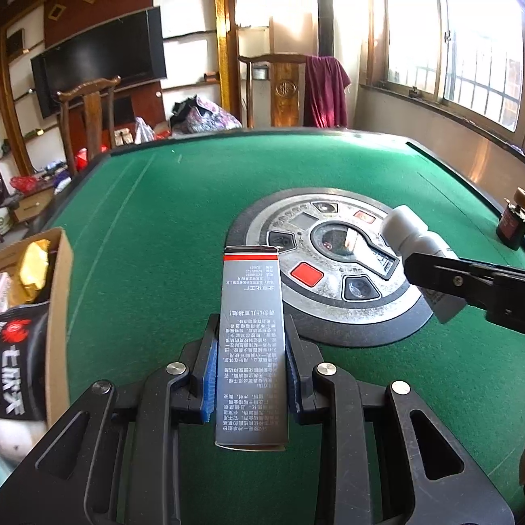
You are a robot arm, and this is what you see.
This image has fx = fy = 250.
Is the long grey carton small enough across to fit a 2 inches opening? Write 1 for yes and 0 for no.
1
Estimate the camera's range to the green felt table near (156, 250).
~9.6 inches
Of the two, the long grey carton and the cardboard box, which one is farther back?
the cardboard box
